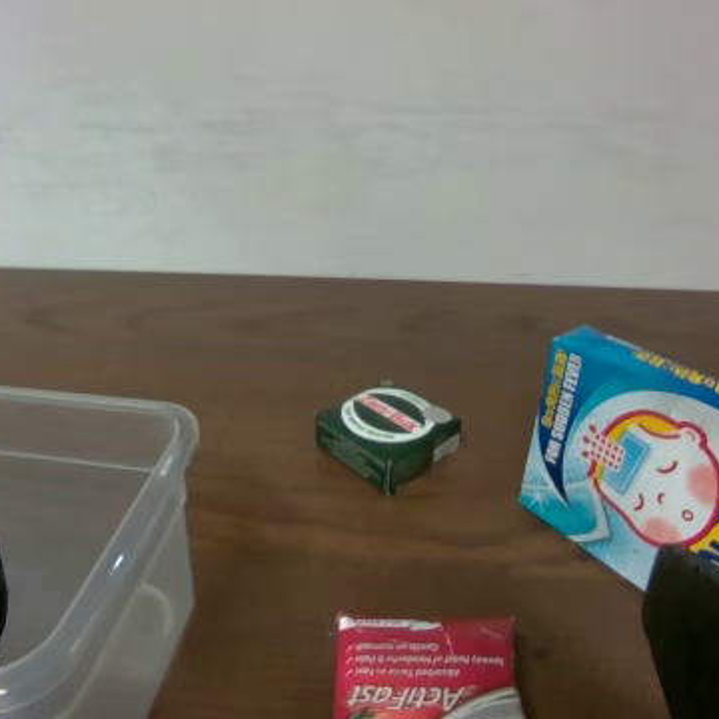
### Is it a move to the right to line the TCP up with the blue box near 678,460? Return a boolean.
True

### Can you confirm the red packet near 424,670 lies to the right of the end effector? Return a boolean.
True

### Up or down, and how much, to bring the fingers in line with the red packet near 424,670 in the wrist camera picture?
Down 127 millimeters

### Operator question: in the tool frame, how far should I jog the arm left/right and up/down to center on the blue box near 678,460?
Right 148 millimeters; down 81 millimeters

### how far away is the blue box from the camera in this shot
Around 271 millimeters

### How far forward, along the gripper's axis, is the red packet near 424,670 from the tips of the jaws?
Around 92 millimeters

